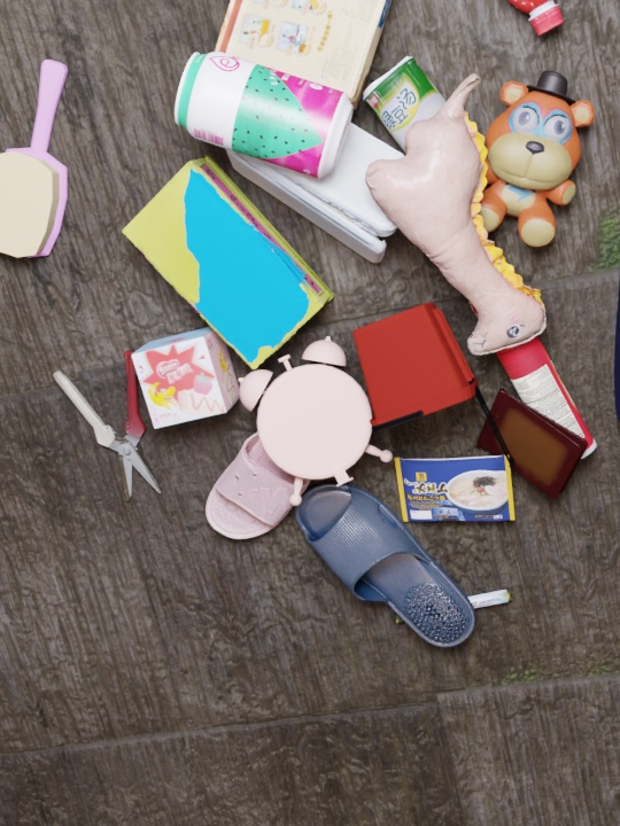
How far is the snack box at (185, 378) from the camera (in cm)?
124.1
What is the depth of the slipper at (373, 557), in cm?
126.1
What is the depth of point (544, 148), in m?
1.06
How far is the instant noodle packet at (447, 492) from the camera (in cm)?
124.8
